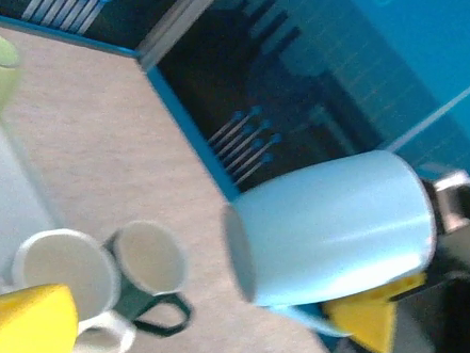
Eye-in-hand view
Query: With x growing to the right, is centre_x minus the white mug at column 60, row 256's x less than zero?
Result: No.
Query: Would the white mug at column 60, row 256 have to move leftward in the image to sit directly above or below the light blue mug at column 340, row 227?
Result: No.
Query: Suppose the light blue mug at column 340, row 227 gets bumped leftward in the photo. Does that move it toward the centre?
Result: Yes.
